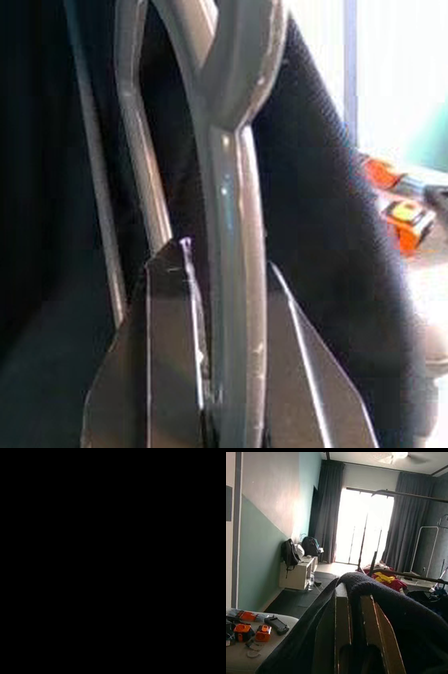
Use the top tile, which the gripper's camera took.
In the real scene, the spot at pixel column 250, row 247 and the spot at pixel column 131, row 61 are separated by 5.7 cm, point to point.
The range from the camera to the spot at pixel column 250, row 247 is 6.5 cm.
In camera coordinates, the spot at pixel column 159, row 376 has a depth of 7.4 cm.
